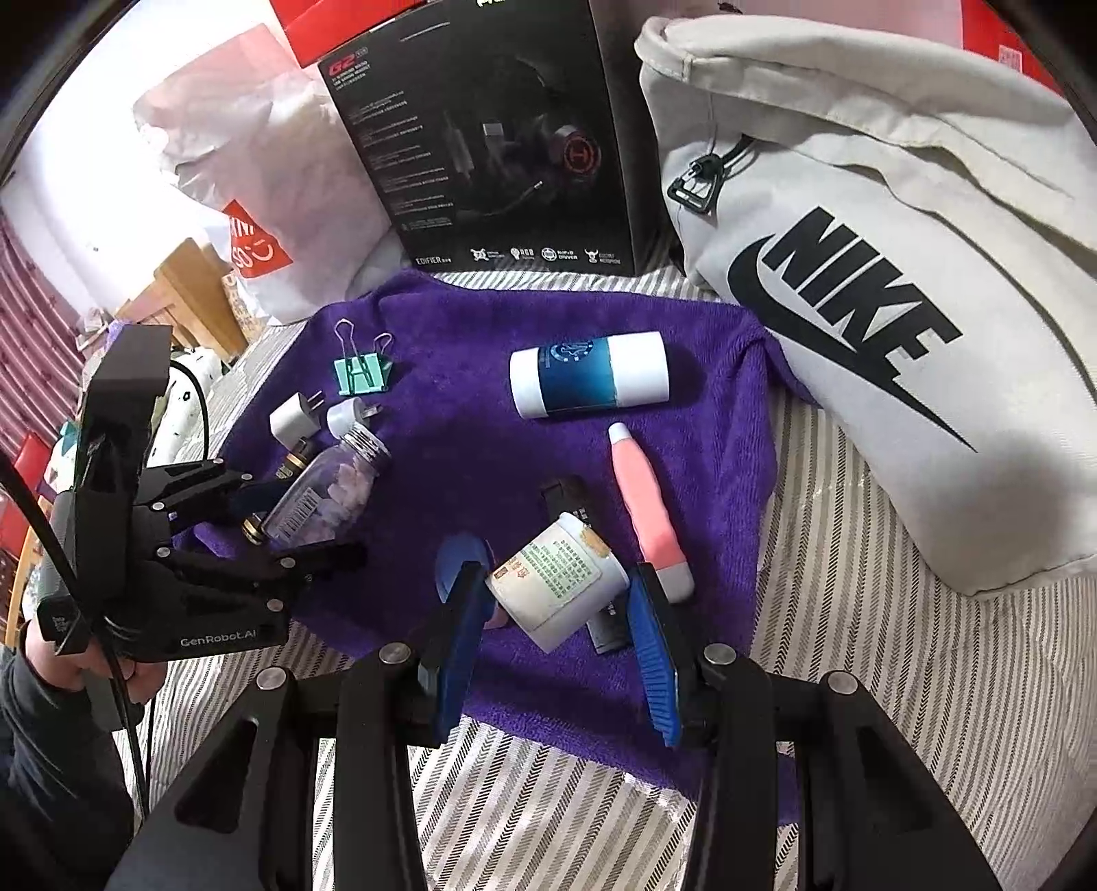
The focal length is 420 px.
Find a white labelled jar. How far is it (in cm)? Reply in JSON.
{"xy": [556, 583], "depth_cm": 10.6}
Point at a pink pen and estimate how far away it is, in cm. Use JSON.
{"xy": [645, 508], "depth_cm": 17.1}
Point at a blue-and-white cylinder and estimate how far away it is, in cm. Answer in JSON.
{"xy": [590, 374], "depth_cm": 19.1}
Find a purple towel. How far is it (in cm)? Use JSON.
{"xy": [453, 330], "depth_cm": 26.2}
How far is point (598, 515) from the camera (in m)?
0.181
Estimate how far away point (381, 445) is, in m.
0.211
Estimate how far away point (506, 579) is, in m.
0.108
